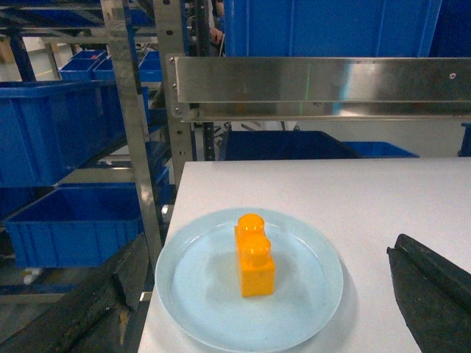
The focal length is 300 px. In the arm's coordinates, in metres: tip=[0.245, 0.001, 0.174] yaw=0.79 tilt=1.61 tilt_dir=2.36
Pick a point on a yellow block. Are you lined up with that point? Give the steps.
Yellow block: pixel (254, 257)
Spot straight below the gripper: below the picture
Error right in the picture ≈ 0.005 m
Error up in the picture ≈ 0.117 m
Picture right, in the arm's axes = (cos(yaw), sin(yaw)) = (cos(0.79), sin(0.79)) = (0.704, 0.710)
Picture up, in the arm's axes = (-sin(yaw), cos(yaw)) = (-0.710, 0.704)
Move = error right · picture right + error up · picture up = 0.005 · (0.704, 0.710) + 0.117 · (-0.710, 0.704) = (-0.080, 0.086) m
Target = tip + move = (0.245, 0.001) + (-0.080, 0.086) = (0.165, 0.087) m
Length of the move = √((-0.080)² + 0.086²) = 0.117 m
Lined up (within 0.02 m)? 0.117 ≥ 0.02, so no
